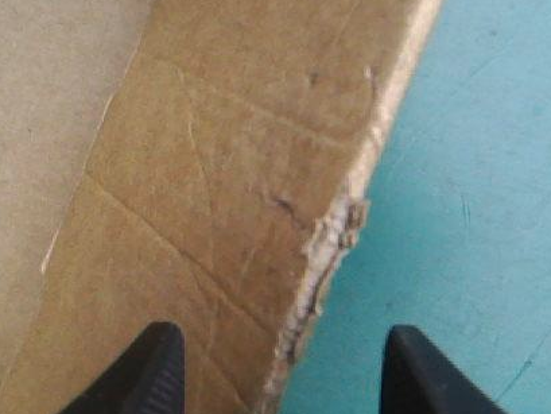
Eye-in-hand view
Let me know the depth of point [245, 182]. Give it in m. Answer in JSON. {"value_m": 0.136}
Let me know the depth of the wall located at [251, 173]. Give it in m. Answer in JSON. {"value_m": 0.135}
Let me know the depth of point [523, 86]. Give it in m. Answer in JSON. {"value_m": 0.214}
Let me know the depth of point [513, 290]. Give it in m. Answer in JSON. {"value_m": 0.222}
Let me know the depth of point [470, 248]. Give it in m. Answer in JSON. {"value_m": 0.221}
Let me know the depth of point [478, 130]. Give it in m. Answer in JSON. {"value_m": 0.217}
